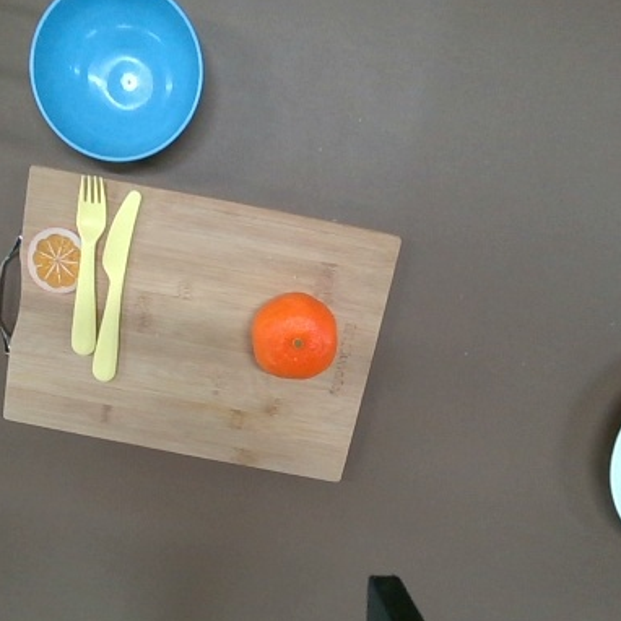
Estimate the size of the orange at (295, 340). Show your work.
Real size ≈ 7.0 cm
Edges: (295, 293), (295, 377)
Size in pixels = 377 - 293 = 84 px
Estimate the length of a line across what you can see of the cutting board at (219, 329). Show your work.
Real size ≈ 32.5 cm
Edges: (19, 290), (371, 360)
Size in pixels = √((371 - 19)² + (360 - 290)²) = 359 px
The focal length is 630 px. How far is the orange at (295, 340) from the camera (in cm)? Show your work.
Distance from the camera = focal length · real size / size in pixels = 630 · 7.0 / 84 = 52.5 cm
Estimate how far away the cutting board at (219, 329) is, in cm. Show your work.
Distance from the camera = focal length · real size / size in pixels = 630 · 32.5 / 359 = 57.0 cm
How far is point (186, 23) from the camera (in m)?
0.47
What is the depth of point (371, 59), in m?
0.53
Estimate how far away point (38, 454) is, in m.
0.62
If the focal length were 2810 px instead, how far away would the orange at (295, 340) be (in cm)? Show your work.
Distance from the camera = focal length · real size / size in pixels = 2810 · 7.0 / 84 = 234.2 cm
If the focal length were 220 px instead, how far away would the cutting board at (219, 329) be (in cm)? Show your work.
Distance from the camera = focal length · real size / size in pixels = 220 · 32.5 / 359 = 19.9 cm
